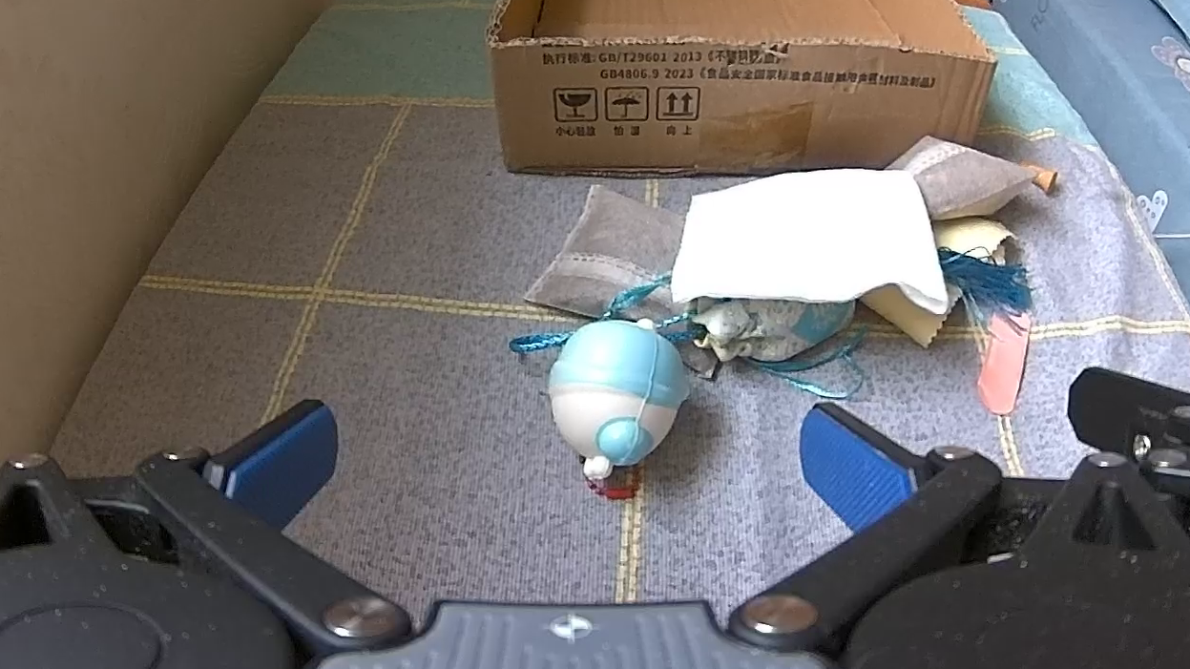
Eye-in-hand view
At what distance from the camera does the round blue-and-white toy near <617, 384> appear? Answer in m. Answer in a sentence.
From the viewpoint of this photo, the round blue-and-white toy near <617, 384> is 0.228m away.
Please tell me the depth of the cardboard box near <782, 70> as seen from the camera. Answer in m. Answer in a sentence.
The z-distance from the camera to the cardboard box near <782, 70> is 0.316m.
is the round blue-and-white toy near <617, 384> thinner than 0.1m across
Yes.
